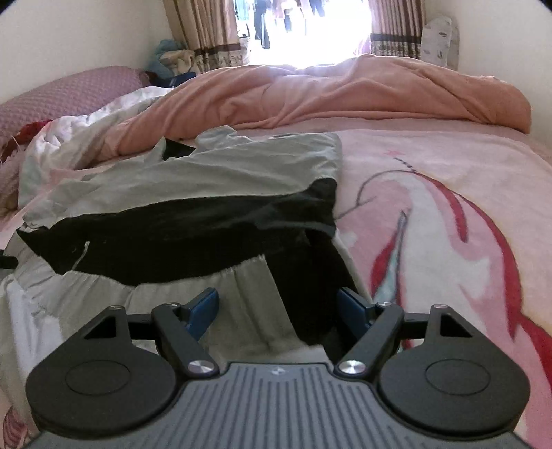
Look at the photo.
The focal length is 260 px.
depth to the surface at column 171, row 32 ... 192.3 cm
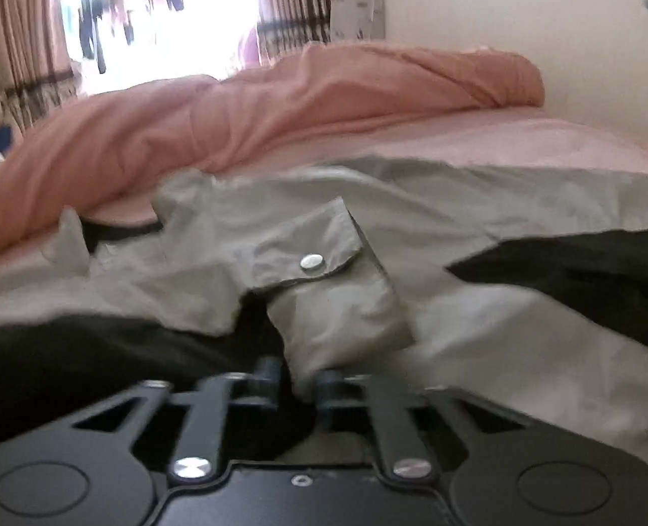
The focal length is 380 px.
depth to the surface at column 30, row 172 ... 39.2 cm
